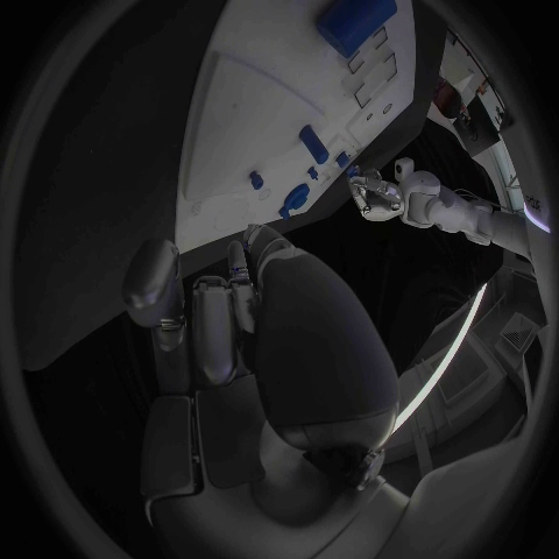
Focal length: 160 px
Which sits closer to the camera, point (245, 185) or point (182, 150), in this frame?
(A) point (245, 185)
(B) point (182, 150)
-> B
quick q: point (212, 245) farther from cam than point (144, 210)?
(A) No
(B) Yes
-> B
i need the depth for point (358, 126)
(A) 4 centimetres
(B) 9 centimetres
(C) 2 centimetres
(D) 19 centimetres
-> D
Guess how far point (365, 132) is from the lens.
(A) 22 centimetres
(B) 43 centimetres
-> A
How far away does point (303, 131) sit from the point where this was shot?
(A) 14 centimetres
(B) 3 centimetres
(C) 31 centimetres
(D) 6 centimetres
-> A
